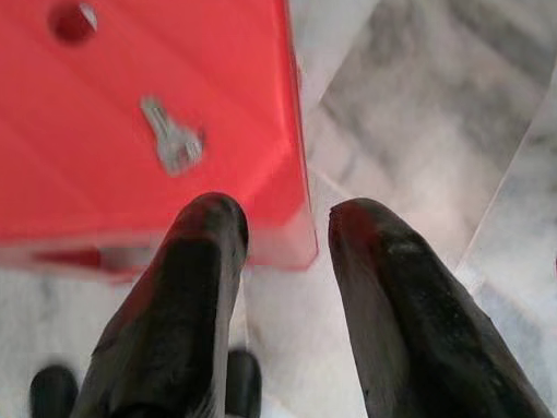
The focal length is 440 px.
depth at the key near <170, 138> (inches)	10.1
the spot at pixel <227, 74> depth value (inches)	10.3
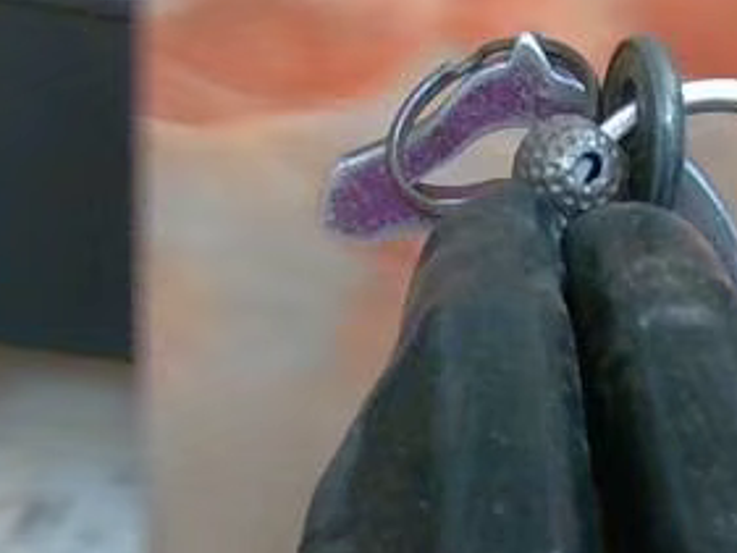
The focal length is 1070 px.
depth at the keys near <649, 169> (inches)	4.0
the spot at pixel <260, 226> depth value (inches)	7.4
